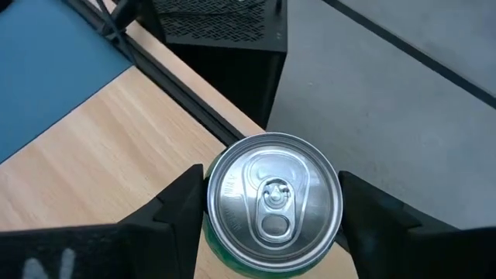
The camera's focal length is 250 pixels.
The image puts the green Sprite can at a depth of 0.093 m.
